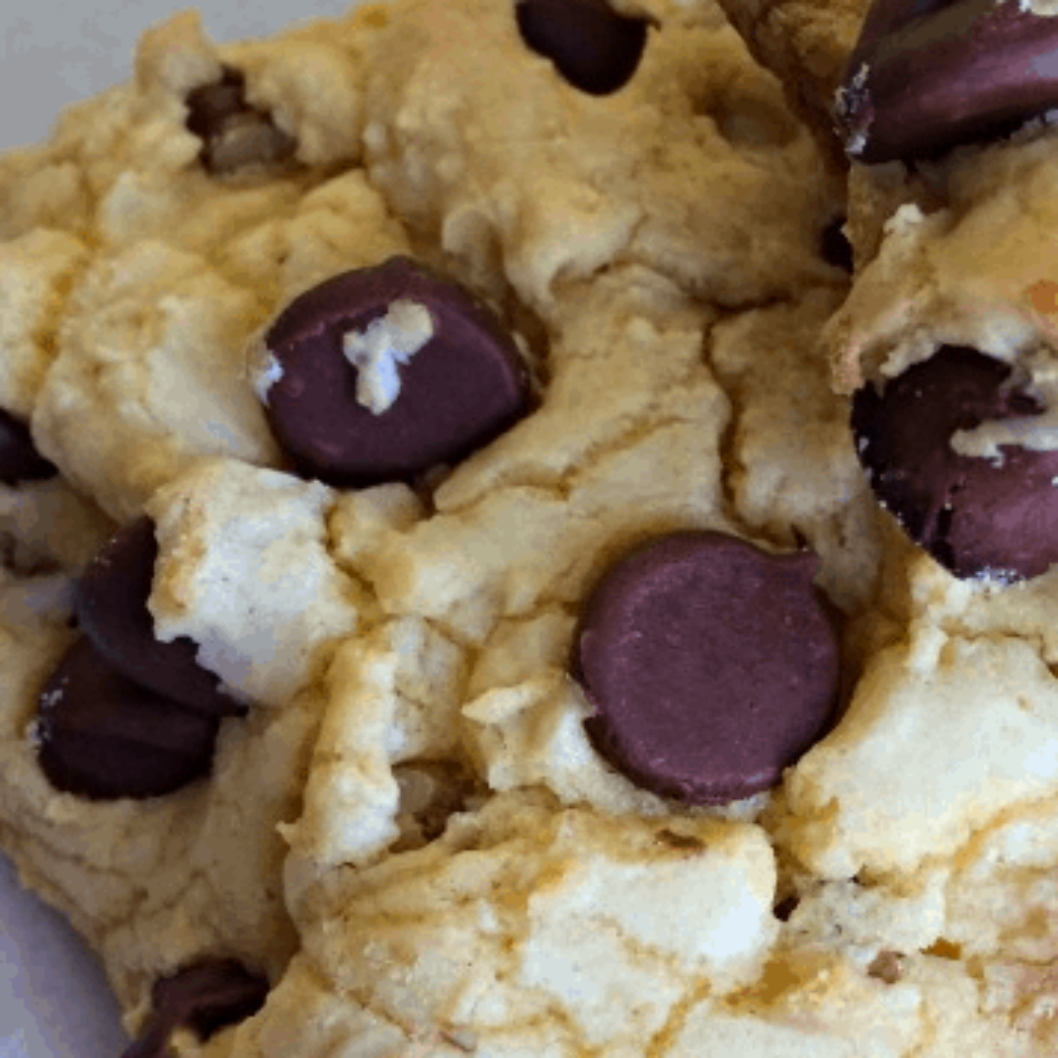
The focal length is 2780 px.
est. distance the chocolate chip at (706, 665) to the surface at (114, 721) - 3 cm
sensor-to-surface at (635, 932) distance - 11 cm
the surface at (389, 182) distance from the surface at (635, 932) - 4 cm
the chocolate chip at (706, 665) distance from lens - 11 cm
the surface at (849, 611) depth estimate - 11 cm
the surface at (389, 182) distance from lens - 12 cm
measured depth of the surface at (114, 721) - 12 cm
